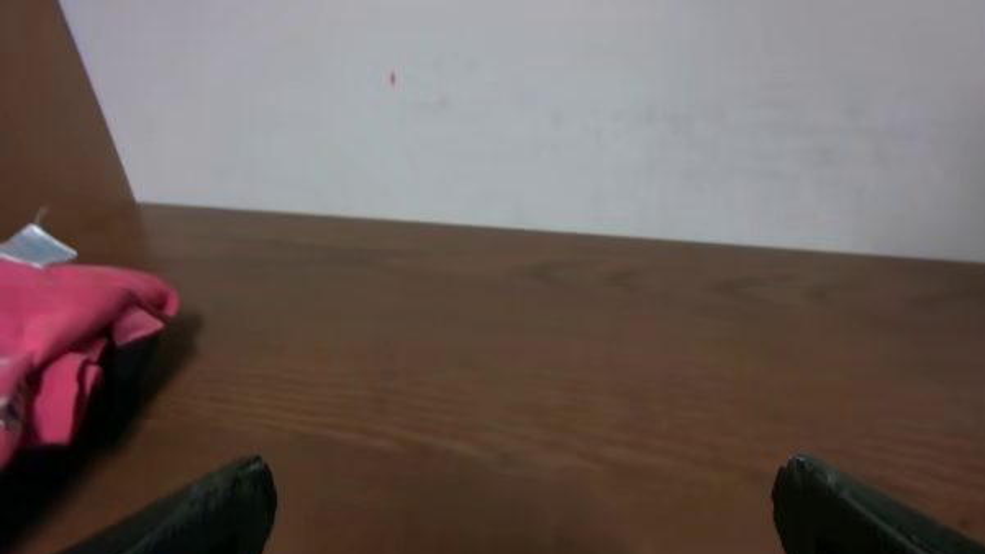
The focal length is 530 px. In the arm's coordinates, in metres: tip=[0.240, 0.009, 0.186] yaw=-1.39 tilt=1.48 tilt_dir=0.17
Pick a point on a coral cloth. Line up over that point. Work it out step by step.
Coral cloth: at (74, 305)
Where the gripper would land: below the image
Gap right in the image ≈ -0.281 m
Gap up in the image ≈ 0.219 m
Image right, in the arm's axes = (cos(yaw), sin(yaw)) = (cos(-1.39), sin(-1.39)) = (0.180, -0.984)
Image up, in the arm's axes = (-sin(yaw), cos(yaw)) = (0.984, 0.180)
Move = gap right × image right + gap up × image up = -0.281 × (0.180, -0.984) + 0.219 × (0.984, 0.180) = (0.165, 0.316) m
Target = tip + move = (0.240, 0.009) + (0.165, 0.316) = (0.405, 0.325) m
Length of the move = √(0.165² + 0.316²) = 0.356 m
Already lined up (within 0.02 m)? 0.356 ≥ 0.02, so no
